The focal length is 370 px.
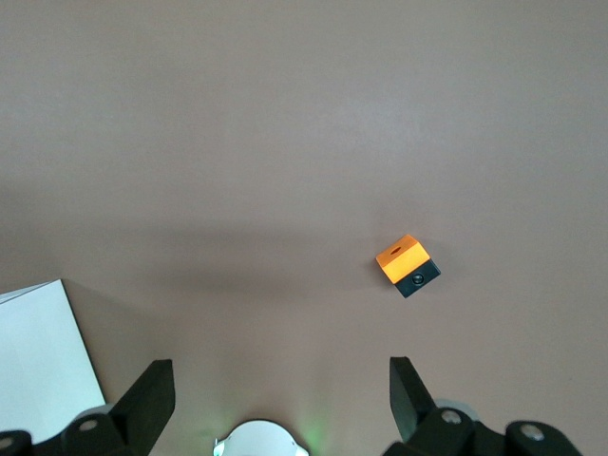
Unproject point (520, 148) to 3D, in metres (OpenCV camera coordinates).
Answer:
(0.360, -0.136, 0.614)

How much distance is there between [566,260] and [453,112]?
331mm

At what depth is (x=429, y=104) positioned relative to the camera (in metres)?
0.607

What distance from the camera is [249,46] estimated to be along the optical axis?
60.3cm

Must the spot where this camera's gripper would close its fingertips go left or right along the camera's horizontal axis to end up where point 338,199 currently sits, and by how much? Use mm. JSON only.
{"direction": "right", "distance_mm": 67}

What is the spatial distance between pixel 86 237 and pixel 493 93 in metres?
0.752

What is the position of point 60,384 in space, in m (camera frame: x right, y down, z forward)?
(-0.417, 0.262, 0.617)

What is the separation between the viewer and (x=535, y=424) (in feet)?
0.319

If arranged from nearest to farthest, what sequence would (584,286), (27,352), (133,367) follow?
(27,352) < (584,286) < (133,367)

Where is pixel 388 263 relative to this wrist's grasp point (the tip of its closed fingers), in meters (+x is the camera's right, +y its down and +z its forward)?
(0.142, -0.005, 0.428)

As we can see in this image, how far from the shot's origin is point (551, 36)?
582mm

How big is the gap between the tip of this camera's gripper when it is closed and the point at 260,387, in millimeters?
602

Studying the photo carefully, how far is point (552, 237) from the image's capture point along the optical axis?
63.6 centimetres

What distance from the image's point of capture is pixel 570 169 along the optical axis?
2.022 feet

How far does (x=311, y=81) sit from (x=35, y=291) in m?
0.586

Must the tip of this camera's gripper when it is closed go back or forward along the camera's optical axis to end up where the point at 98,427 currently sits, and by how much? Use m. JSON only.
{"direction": "back", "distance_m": 0.062}

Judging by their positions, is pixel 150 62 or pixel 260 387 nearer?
pixel 150 62

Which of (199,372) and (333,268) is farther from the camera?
(199,372)

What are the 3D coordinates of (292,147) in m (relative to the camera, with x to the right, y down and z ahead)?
(-0.024, -0.140, 0.628)

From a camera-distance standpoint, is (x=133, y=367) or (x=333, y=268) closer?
(x=333, y=268)

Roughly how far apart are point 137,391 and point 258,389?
64.2 cm

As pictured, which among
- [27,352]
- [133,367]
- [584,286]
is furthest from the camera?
[133,367]

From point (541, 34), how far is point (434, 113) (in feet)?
0.664

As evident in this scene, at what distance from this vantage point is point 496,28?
1.913 feet

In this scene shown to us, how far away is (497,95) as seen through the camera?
23.66 inches

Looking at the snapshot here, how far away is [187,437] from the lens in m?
0.735

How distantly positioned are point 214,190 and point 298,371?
0.374 meters
